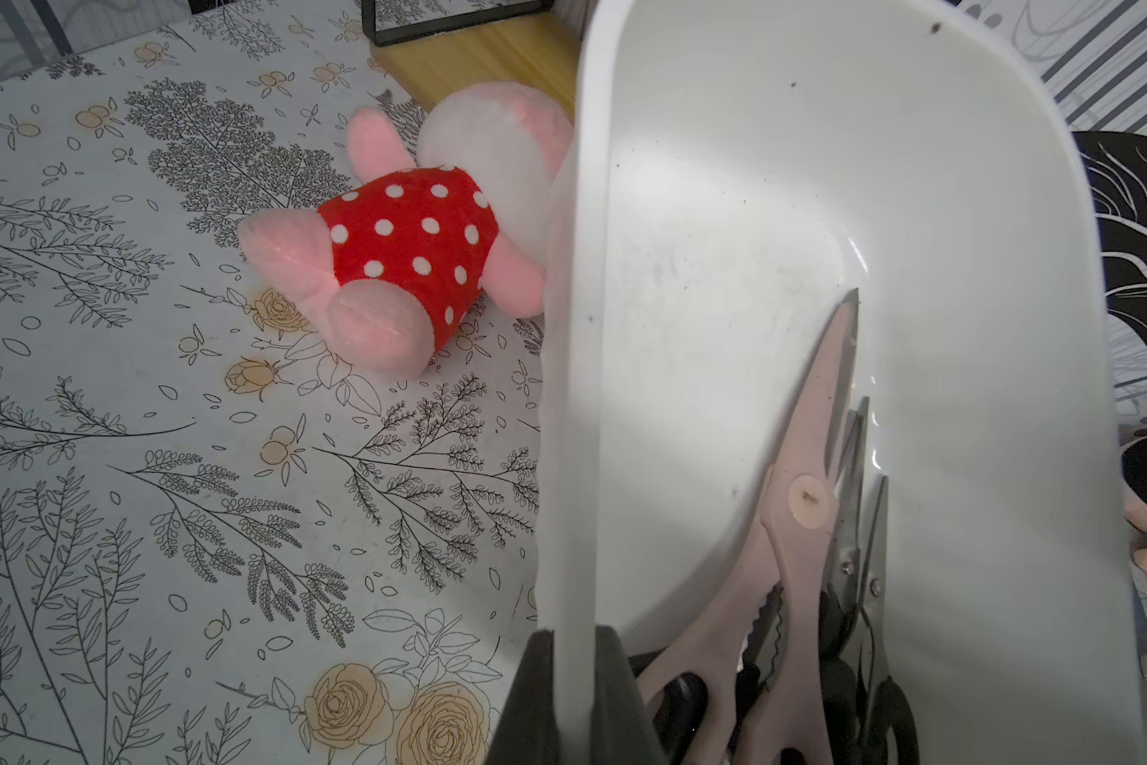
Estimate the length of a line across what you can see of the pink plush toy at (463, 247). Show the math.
Physical span: about 12.8 cm
Endpoints: (349, 123), (526, 316)
Apparent span = sqrt((526 - 349)^2 + (316 - 123)^2) = 262 px
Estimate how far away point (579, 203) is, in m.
0.078
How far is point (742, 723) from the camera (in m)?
0.122
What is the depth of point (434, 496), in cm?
21.6
